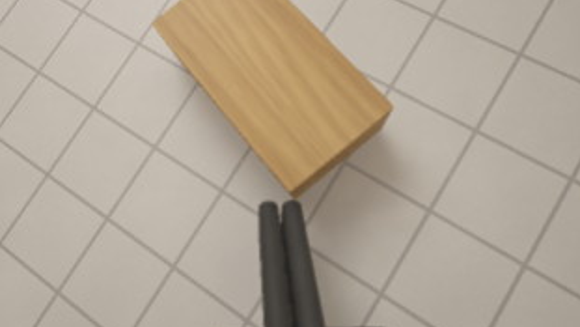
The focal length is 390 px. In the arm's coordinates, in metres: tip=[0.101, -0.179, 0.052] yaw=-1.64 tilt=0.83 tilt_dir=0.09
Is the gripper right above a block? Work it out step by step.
Block: pixel (273, 73)
Spot straight below the gripper: (282, 216)
Error right in the picture ≈ 0.000 m
Error up in the picture ≈ 0.039 m
Picture right, in the arm's axes = (cos(yaw), sin(yaw)) = (cos(-1.64), sin(-1.64)) = (-0.069, -0.998)
Picture up, in the arm's axes = (-sin(yaw), cos(yaw)) = (0.998, -0.069)
Move = error right × picture right + error up × picture up = 0.000 × (-0.069, -0.998) + 0.039 × (0.998, -0.069) = (0.039, -0.003) m
New position = tip + move = (0.101, -0.179) + (0.039, -0.003) = (0.140, -0.182) m
Length of the move = √(0.039² + (-0.003)²) = 0.039 m
Lined up (within 0.02 m)? 0.039 ≥ 0.02, so no
